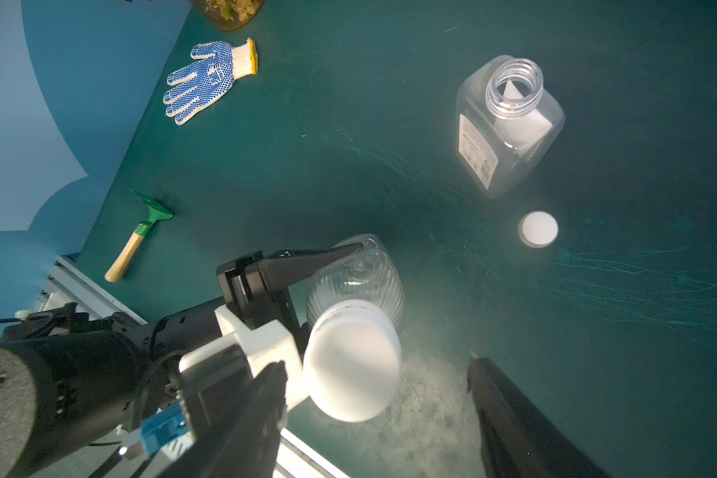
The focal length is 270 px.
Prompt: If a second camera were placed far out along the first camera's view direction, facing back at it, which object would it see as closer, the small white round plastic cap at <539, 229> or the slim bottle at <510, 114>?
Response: the small white round plastic cap

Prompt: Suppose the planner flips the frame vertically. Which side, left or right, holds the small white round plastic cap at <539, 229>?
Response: right

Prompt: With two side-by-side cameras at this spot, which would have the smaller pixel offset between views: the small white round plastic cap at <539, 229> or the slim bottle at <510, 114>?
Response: the small white round plastic cap

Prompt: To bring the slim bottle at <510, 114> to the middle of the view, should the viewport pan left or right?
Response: right

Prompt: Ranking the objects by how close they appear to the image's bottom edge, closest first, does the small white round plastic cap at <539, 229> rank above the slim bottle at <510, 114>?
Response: yes

